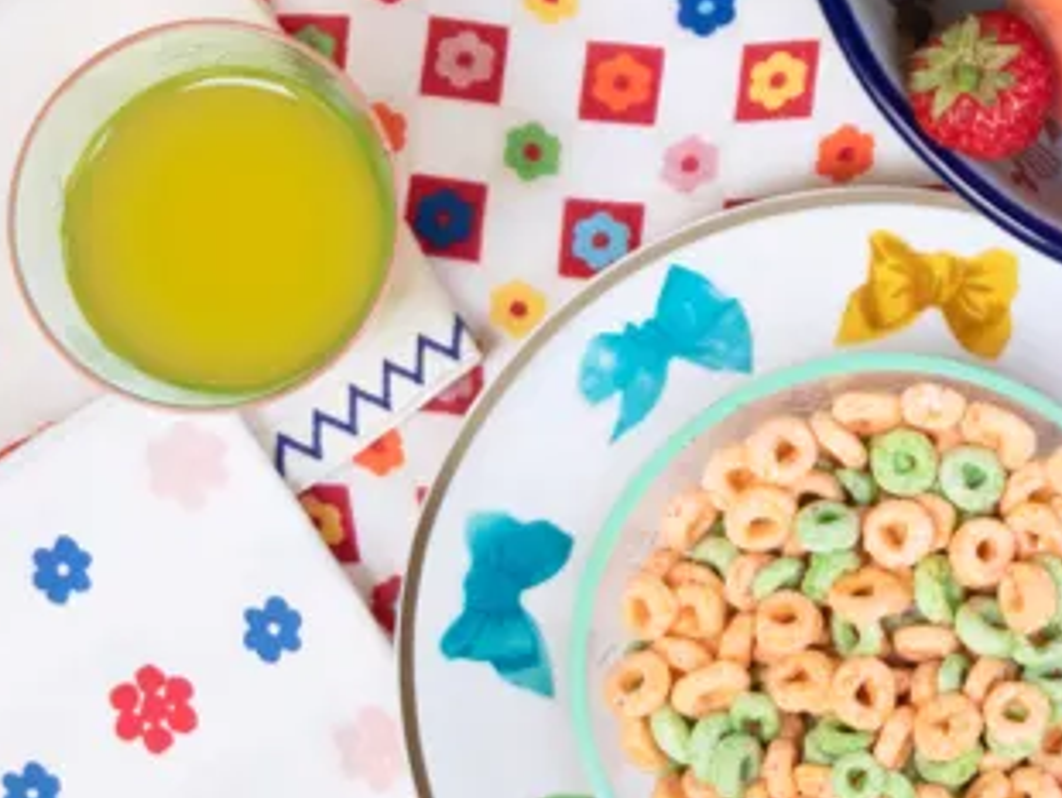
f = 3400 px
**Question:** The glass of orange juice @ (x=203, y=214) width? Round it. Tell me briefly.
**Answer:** About 8cm across.

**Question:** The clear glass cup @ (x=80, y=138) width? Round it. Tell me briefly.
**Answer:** About 8cm across.

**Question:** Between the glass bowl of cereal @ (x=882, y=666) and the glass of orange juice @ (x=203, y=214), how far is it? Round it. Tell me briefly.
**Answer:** I'd say 18cm.

